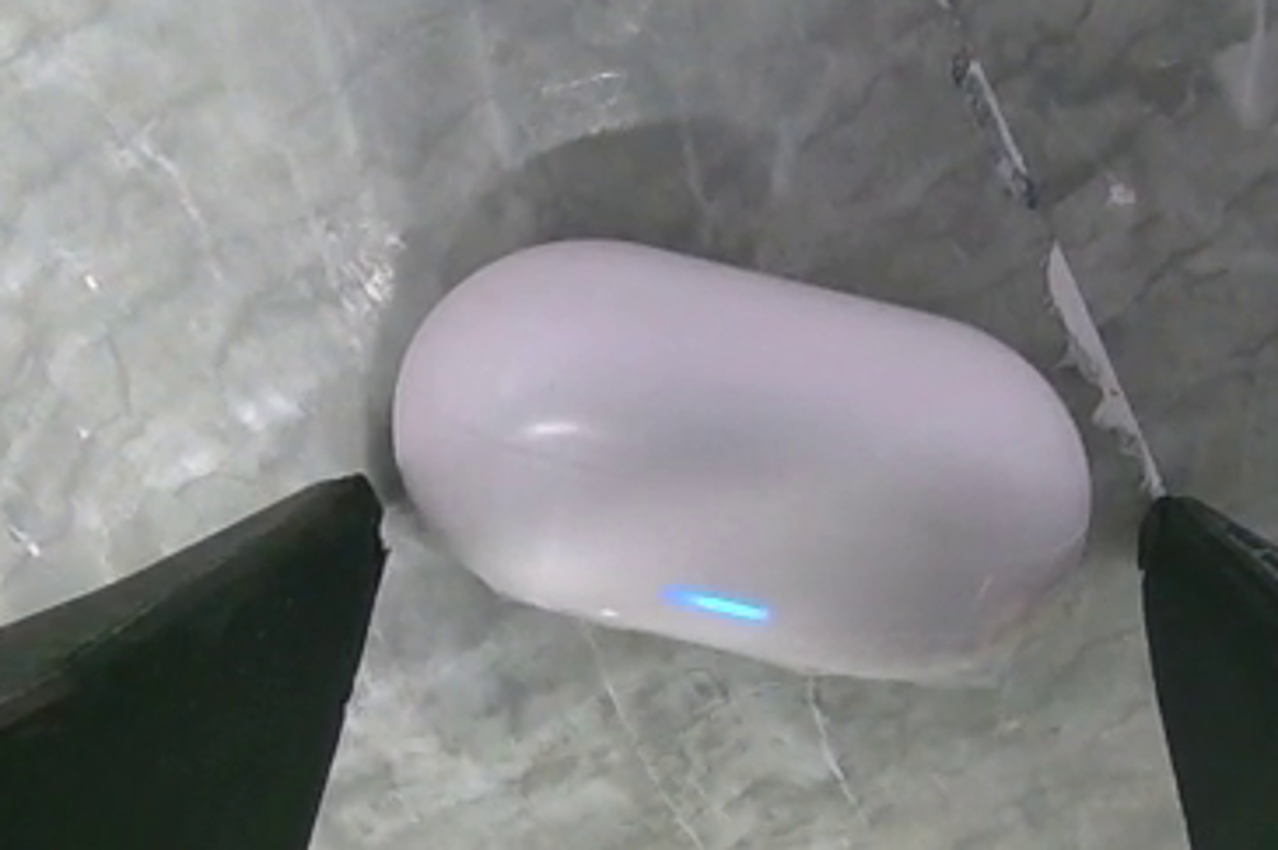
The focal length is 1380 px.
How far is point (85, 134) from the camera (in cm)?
13.5
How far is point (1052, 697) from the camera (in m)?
0.167
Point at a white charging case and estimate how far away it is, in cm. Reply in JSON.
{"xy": [803, 477], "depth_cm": 12.6}
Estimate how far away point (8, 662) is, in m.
0.093
